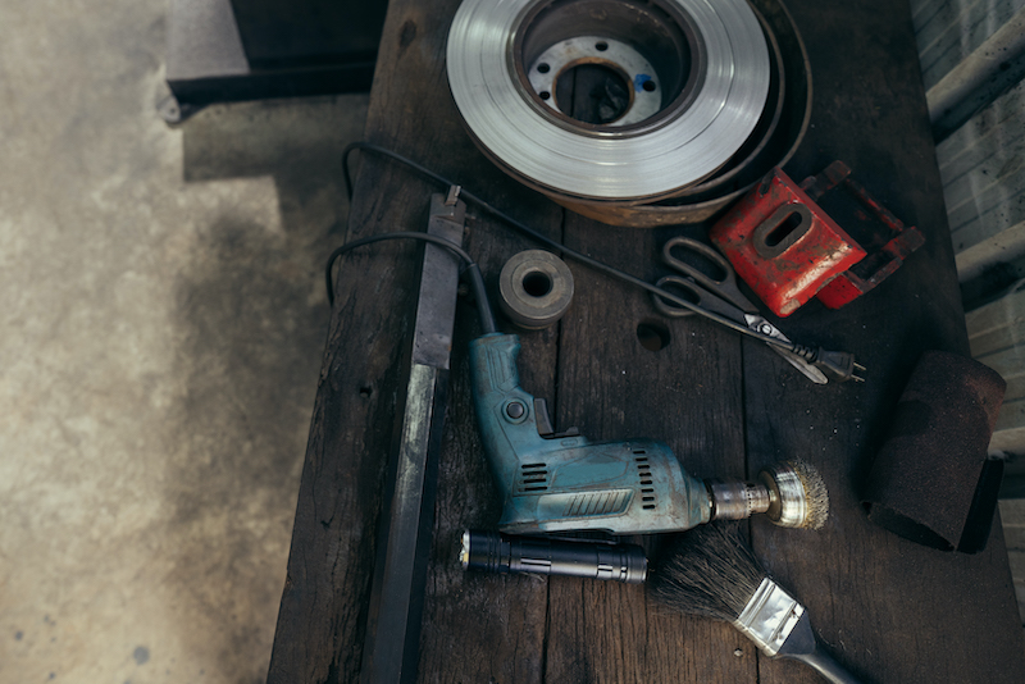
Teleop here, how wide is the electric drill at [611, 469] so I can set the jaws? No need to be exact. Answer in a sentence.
From the image, the width of the electric drill at [611, 469] is estimated at 3 inches.
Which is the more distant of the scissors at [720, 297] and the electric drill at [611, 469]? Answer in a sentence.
Of the scissors at [720, 297] and the electric drill at [611, 469], the one with the larger depth is the scissors.
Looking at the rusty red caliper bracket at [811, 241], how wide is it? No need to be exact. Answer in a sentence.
Edge to edge, the rusty red caliper bracket at [811, 241] spans 4 inches.
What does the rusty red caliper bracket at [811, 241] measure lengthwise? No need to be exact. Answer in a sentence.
The longest measurement of the rusty red caliper bracket at [811, 241] is around 7 inches.
